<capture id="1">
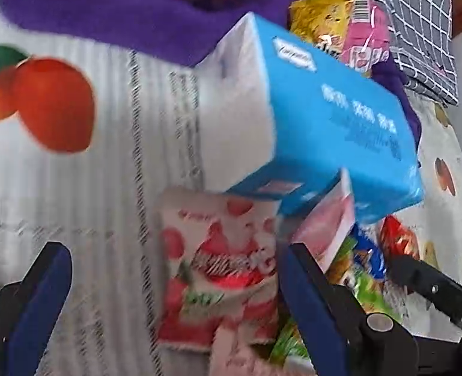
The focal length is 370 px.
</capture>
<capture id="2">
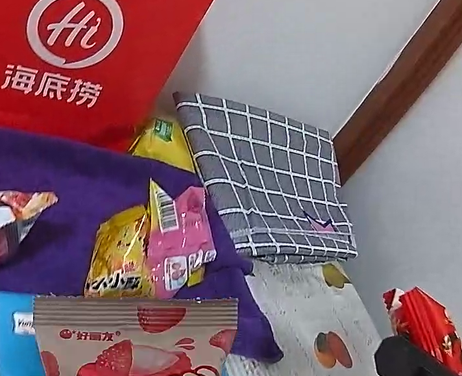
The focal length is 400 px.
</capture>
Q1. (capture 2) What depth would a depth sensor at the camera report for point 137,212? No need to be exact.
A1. 306 millimetres.

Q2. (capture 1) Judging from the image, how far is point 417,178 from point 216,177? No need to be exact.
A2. 147 millimetres.

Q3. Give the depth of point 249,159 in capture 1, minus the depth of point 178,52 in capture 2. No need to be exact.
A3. -222 millimetres.

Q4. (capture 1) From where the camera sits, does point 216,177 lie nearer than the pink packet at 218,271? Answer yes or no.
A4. No.

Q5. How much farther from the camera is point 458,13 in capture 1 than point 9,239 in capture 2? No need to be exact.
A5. 386 millimetres.

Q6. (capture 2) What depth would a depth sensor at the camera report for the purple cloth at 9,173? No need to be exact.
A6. 342 millimetres.

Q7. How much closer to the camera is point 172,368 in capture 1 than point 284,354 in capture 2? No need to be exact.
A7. 241 millimetres.

